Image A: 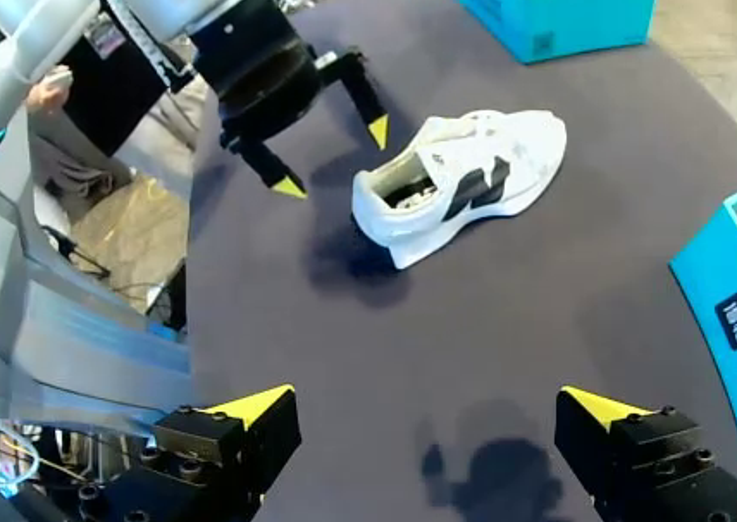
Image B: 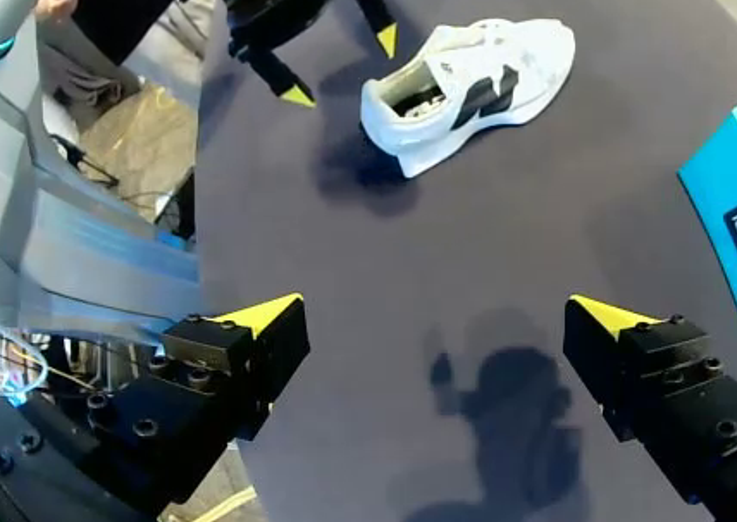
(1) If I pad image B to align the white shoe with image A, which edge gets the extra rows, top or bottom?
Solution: Top
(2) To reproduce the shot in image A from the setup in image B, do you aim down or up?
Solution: Up
